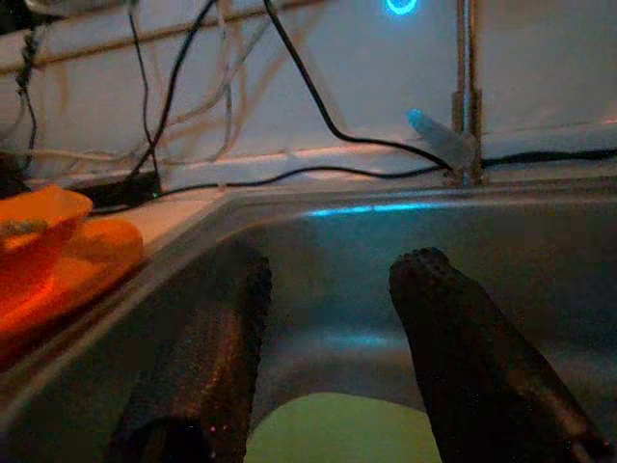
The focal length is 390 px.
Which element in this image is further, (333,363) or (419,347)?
(333,363)

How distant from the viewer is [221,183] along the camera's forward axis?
51.0 centimetres

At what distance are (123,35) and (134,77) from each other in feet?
0.163

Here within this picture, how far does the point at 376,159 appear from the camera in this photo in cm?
44.0

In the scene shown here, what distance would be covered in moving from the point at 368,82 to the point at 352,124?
0.049 meters

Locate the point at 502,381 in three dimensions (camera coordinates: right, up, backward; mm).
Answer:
(31, -24, -60)

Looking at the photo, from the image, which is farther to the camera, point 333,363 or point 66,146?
point 66,146

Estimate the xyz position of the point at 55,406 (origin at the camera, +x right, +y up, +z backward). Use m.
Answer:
(-0.136, -0.097, -0.207)

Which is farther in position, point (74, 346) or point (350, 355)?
point (350, 355)

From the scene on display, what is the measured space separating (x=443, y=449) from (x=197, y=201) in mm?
445

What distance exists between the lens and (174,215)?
447 mm

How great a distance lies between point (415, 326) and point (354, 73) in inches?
14.82

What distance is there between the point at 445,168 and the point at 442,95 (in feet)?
0.250

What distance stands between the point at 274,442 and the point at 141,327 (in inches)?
6.05

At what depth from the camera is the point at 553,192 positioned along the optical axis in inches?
12.94

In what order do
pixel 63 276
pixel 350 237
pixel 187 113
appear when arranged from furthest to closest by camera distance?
pixel 187 113 > pixel 350 237 > pixel 63 276

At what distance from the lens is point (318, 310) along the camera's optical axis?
40.8 cm

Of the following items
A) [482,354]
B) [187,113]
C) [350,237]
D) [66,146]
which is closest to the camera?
[482,354]

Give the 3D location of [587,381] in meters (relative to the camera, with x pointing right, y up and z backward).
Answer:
(0.248, -0.137, -0.336)

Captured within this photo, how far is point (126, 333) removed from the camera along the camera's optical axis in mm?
261

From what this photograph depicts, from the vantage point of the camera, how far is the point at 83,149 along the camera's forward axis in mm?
569

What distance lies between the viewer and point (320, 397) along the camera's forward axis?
364 mm

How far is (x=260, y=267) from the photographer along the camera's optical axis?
0.093 metres
